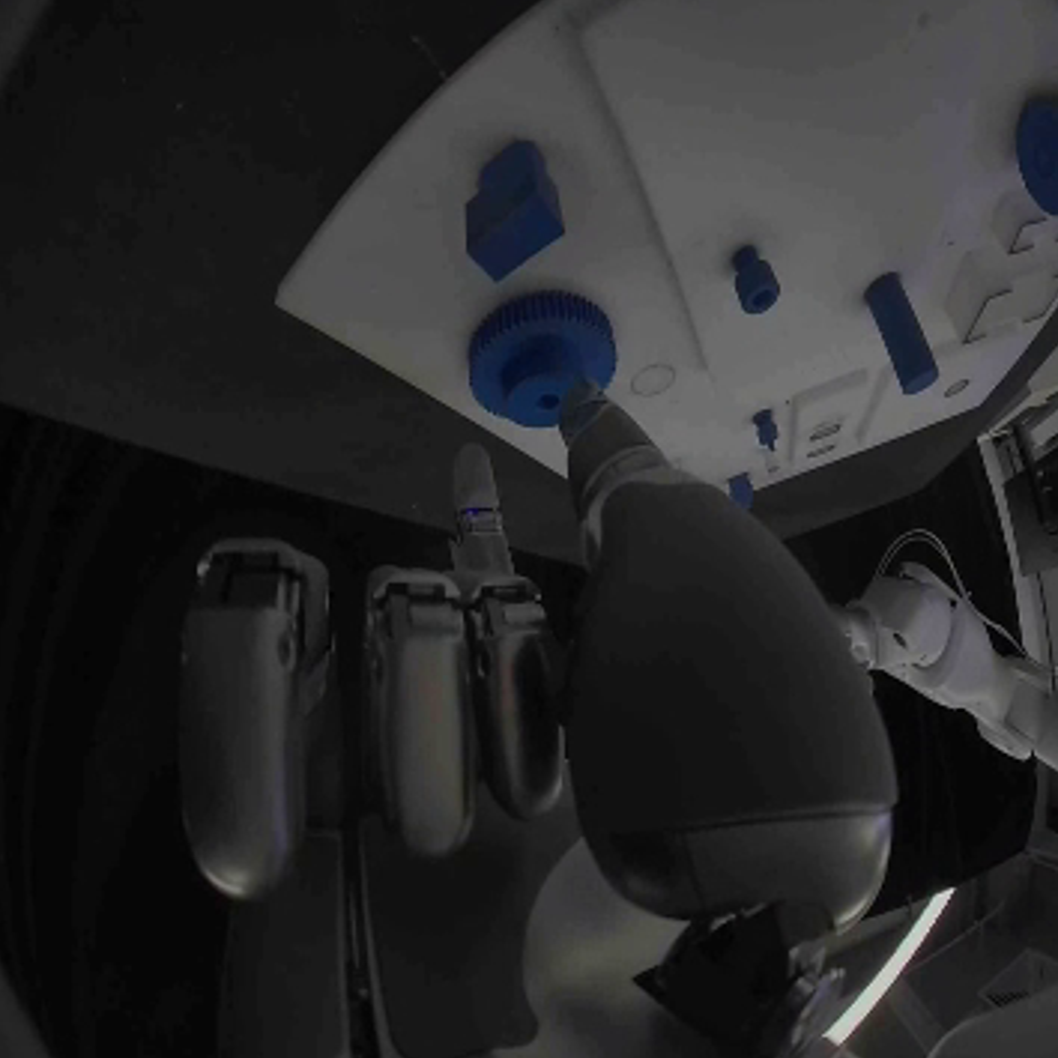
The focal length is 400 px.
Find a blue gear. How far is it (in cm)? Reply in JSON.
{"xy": [530, 351], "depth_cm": 13.9}
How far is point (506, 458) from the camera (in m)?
0.249
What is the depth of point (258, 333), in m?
0.121
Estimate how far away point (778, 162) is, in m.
0.082
